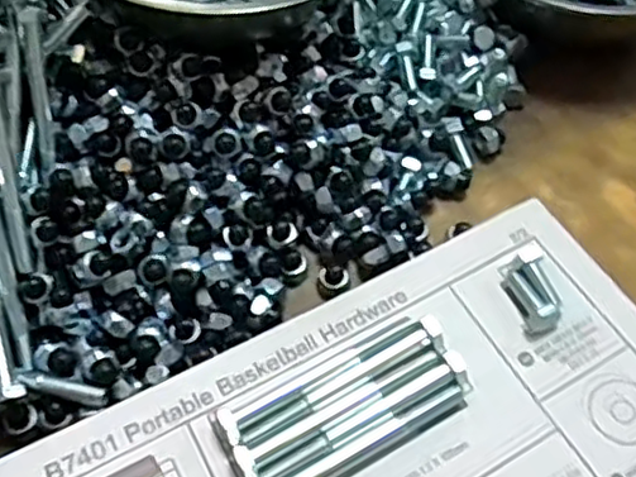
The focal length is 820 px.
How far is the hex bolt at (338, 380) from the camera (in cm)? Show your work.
Edges: (228, 438), (438, 325)
Actual size ≈ 11.1 cm
Apparent size = √((438 - 228)² + (438 - 325)²) = 238 px
Distance from the camera = focal length × actual size / apparent size = 820 × 11.1 / 238 = 38.2 cm
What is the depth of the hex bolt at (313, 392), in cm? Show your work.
Edges: (219, 439), (432, 333)
Actual size ≈ 11.2 cm
Apparent size = √((432 - 219)² + (439 - 333)²) = 238 px
Distance from the camera = focal length × actual size / apparent size = 820 × 11.2 / 238 = 38.6 cm
